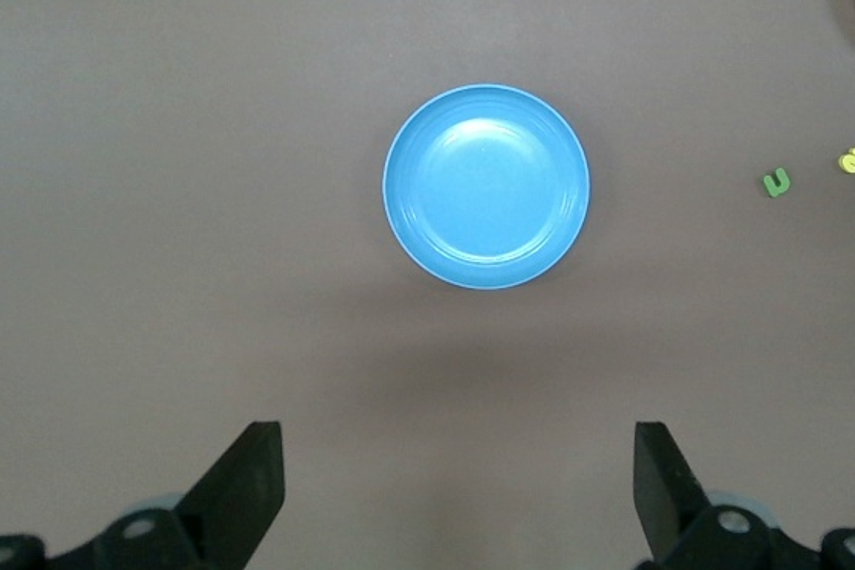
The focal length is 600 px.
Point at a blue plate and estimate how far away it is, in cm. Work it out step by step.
Pixel: (487, 170)
Endpoints: (384, 187), (589, 187)
Apparent size = 589 − 384 = 205 px
Physical size ≈ 19.7 cm
Depth = focal length × physical size ÷ apparent size = 600 × 19.7 ÷ 205 = 57.7 cm
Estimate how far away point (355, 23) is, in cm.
57.5
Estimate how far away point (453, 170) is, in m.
0.588
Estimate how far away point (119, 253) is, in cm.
59.7
